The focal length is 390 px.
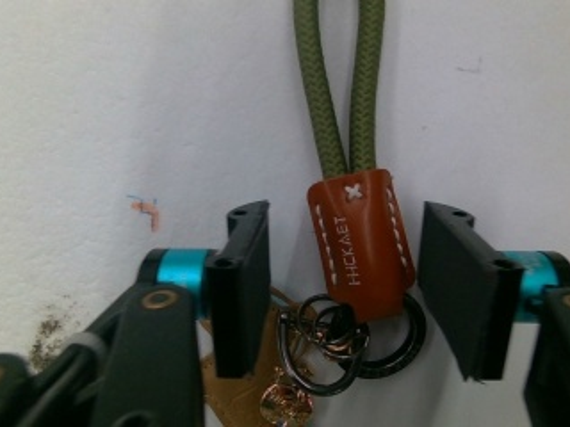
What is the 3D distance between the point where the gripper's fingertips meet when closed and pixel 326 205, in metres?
0.018

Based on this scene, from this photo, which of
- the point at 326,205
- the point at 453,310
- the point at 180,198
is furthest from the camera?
the point at 180,198

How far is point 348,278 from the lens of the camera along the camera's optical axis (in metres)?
0.097

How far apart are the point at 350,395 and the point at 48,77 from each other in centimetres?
13.3

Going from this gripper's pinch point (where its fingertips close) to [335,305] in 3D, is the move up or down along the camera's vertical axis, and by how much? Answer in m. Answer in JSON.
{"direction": "down", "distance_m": 0.018}

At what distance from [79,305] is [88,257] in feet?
0.052

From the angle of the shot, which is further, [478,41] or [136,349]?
[478,41]

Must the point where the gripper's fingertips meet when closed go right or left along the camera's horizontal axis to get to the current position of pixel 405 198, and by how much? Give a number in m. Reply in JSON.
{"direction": "right", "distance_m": 0.018}

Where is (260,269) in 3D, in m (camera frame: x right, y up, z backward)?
(-0.005, -0.013, -0.087)

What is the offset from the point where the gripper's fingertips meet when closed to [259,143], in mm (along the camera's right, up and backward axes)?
(-24, 28, -2)

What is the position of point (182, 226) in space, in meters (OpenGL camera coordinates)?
(-0.031, -0.004, -0.119)

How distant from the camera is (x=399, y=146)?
0.356 ft

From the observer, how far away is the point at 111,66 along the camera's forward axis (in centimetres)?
11.9

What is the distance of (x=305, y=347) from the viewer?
4.38 inches

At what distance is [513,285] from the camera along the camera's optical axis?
0.063 m

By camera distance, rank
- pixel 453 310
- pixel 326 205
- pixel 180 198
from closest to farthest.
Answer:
pixel 453 310 → pixel 326 205 → pixel 180 198

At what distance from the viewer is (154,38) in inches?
4.60

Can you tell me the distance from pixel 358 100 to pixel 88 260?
0.095 m

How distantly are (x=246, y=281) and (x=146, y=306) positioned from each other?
1.8cm

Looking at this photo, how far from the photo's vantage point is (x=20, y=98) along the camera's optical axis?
124 millimetres

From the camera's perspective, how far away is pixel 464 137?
106 mm

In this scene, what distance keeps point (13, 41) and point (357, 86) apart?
0.106 metres

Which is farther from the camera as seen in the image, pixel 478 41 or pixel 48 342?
pixel 48 342

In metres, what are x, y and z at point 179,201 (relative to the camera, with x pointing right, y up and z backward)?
(-0.032, 0.003, -0.119)

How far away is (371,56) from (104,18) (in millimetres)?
80

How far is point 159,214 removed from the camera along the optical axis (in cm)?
12.0

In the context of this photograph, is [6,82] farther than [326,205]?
Yes
